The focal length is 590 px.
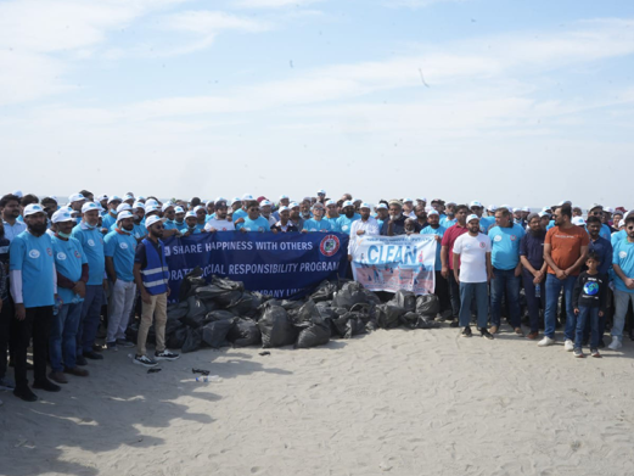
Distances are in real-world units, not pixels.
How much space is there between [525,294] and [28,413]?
754 centimetres

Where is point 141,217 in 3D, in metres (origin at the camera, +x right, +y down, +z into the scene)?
(-3.31, -0.39, 11.14)

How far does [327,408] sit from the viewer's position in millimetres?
6614

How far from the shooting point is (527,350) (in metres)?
8.80

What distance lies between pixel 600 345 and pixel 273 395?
5357 millimetres

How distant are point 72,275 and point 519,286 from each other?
22.3 ft

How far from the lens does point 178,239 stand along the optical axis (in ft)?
34.0

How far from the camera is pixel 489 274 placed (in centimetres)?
964

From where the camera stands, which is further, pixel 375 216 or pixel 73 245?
pixel 375 216

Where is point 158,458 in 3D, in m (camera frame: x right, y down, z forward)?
(-1.46, 2.04, 5.44)

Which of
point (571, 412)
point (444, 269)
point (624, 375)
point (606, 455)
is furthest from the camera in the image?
point (444, 269)

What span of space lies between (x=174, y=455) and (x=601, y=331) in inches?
254

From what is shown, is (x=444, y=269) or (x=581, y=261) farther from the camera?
(x=444, y=269)

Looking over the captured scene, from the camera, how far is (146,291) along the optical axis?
8.25 metres

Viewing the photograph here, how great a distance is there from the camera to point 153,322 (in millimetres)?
9375

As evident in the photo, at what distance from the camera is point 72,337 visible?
7.62 metres

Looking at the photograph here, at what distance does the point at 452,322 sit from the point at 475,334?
0.72m

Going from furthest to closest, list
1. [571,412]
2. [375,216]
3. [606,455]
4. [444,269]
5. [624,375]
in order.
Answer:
[375,216], [444,269], [624,375], [571,412], [606,455]

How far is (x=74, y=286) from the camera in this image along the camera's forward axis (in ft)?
24.0

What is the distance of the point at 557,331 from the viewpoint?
32.9 ft

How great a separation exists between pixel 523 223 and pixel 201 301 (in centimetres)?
784

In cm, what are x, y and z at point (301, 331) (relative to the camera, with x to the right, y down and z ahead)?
(-25, 148, 925)

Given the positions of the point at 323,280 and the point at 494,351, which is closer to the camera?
the point at 494,351
